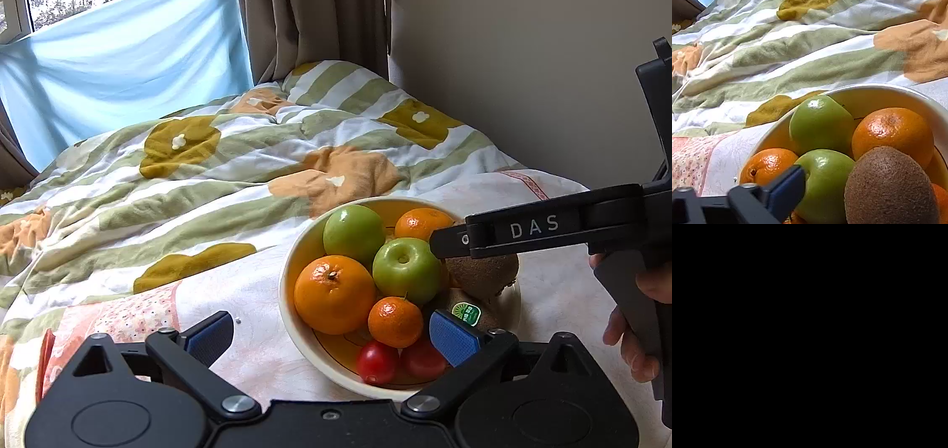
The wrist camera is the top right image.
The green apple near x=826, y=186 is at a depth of 18 centimeters.
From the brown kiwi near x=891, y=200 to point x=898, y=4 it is 62 centimeters.
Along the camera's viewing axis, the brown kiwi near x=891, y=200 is 12 centimeters out.
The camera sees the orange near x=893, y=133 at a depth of 19 centimeters.
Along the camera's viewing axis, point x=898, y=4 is 64 centimeters out.
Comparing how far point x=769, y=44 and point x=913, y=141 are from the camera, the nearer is point x=913, y=141.
